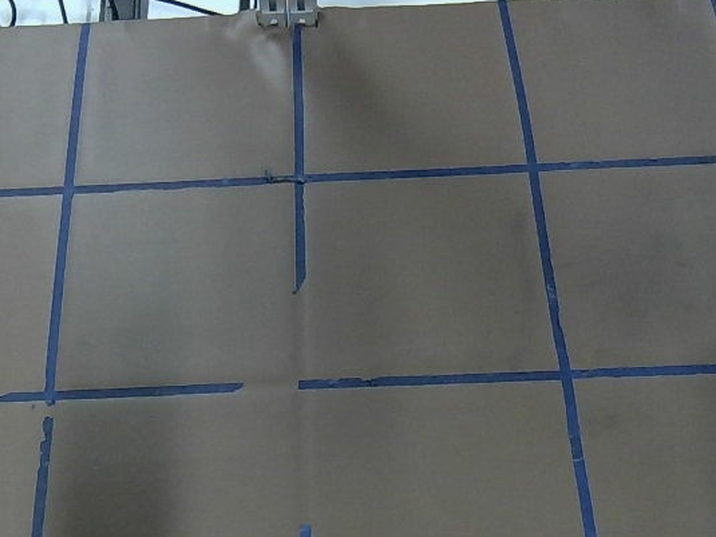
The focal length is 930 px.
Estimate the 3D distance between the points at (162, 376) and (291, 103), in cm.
35.3
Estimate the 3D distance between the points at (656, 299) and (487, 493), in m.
0.263
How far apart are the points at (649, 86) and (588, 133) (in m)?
0.091
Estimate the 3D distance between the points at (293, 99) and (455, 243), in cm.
25.4
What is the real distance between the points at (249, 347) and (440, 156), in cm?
29.8
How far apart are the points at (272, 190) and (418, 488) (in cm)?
35.8
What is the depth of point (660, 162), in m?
0.959
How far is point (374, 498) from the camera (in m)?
0.834
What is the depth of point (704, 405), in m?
0.853
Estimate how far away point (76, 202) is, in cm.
98.7
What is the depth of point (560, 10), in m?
1.056
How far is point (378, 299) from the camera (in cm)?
91.4
